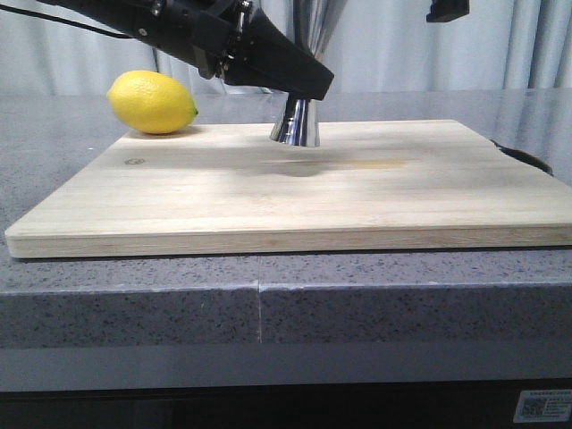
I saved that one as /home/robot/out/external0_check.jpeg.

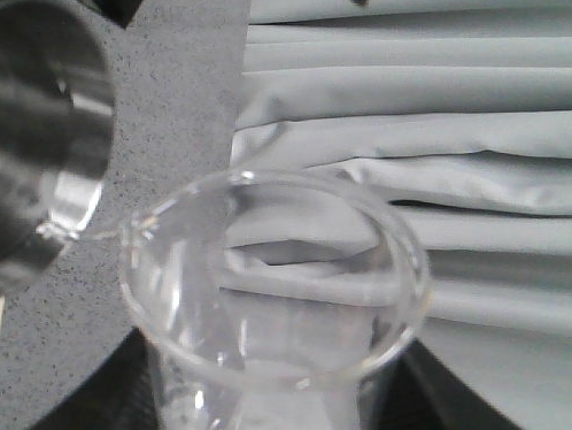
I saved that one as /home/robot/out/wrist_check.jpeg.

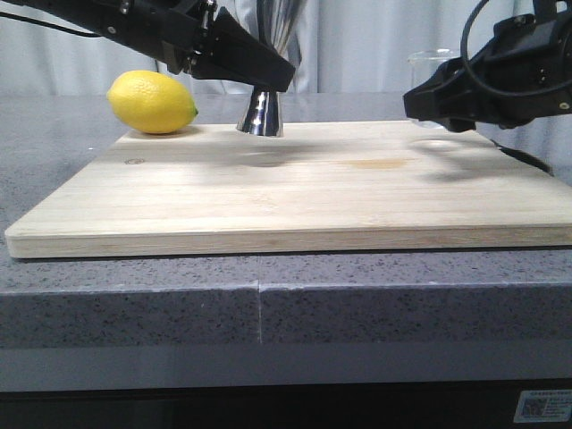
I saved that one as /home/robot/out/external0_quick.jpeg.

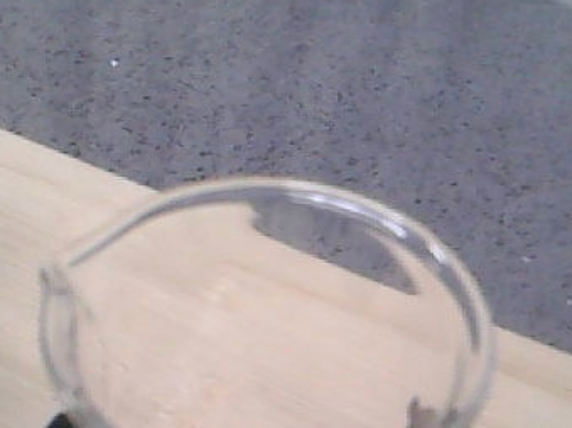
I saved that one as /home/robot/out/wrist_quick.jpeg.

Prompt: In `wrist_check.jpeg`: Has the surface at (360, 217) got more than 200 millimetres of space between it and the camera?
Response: no

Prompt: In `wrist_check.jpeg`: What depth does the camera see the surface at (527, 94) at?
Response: The camera's distance to the surface at (527, 94) comes out to 522 millimetres.

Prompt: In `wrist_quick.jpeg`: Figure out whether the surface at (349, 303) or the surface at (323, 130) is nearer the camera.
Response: Looking at the surface at (323, 130) and the surface at (349, 303), what sits nearer the lens is the surface at (349, 303).

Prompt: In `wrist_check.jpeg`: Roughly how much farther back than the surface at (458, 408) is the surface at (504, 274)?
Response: With the surface at (458, 408) set to zero depth, the surface at (504, 274) sits at 436 millimetres.

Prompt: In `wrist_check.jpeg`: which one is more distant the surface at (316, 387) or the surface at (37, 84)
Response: Between the surface at (316, 387) and the surface at (37, 84), the greater distance from the camera belongs to the surface at (37, 84).

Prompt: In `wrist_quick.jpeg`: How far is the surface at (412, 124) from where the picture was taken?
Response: The camera is separated from the surface at (412, 124) by 345 millimetres.

